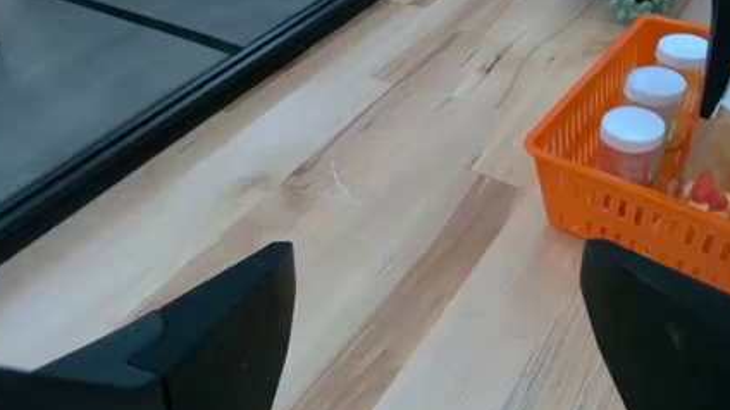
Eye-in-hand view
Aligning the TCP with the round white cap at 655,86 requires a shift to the right.
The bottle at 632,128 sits 17 cm from the gripper's fingertips.
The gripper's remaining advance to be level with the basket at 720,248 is 10 cm.
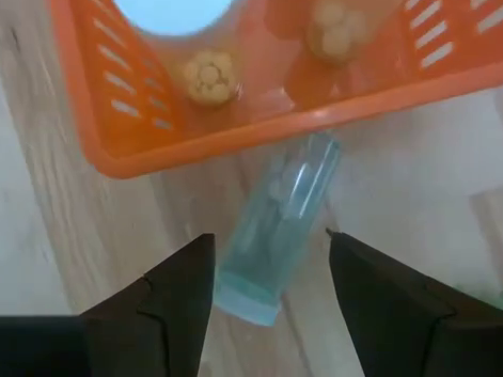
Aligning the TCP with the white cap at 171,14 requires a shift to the left.
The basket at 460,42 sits 8 cm from the gripper's fingertips.
